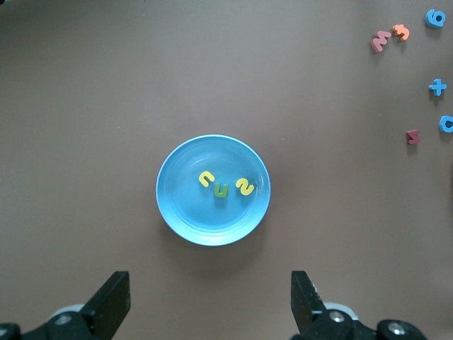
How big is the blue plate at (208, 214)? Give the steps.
True size ≈ 19.5 cm
Edge pixels: (156, 190), (270, 190)
Size in pixels = 270 - 156 = 114 px
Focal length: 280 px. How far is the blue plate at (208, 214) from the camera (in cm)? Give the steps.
Distance = focal length * true size / size in pixels = 280 * 19.5 / 114 = 47.9 cm
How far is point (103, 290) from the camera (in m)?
0.127
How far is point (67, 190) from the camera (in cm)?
47.4
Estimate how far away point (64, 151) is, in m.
0.464
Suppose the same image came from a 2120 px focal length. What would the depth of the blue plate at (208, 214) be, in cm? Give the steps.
Distance = focal length * true size / size in pixels = 2120 * 19.5 / 114 = 362.6 cm
